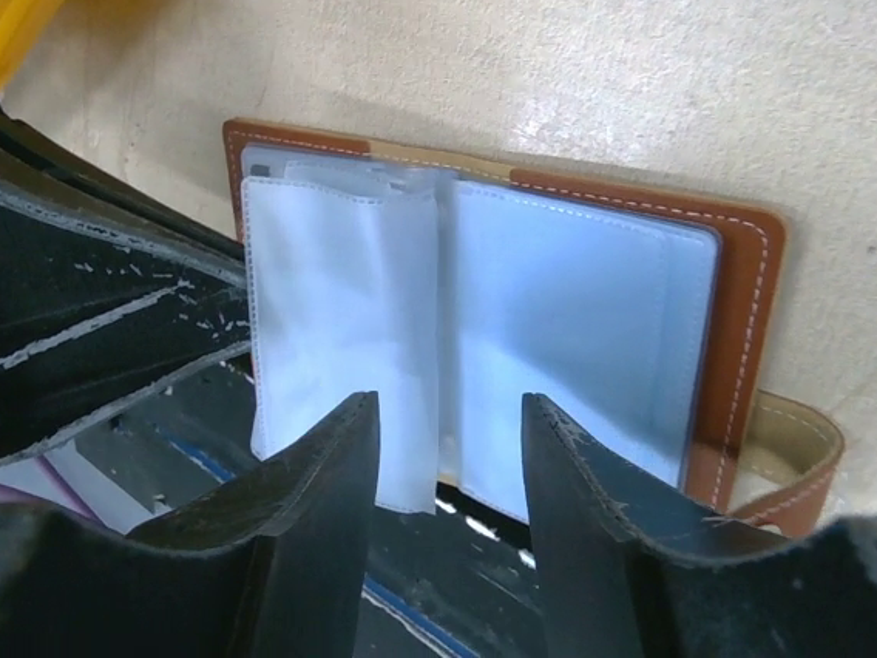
Question: Determine the axial distance between the fingertips and the wallet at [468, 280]. Use millimetres. A rough figure will do.
Answer: The remaining forward travel before the fingers are even with the wallet is 34 millimeters.

Question: sideways offset the wallet vs gripper
Use millimetres. A rough figure will do.
Answer: The lateral offset of the wallet from the gripper fingertips is 5 millimeters right.

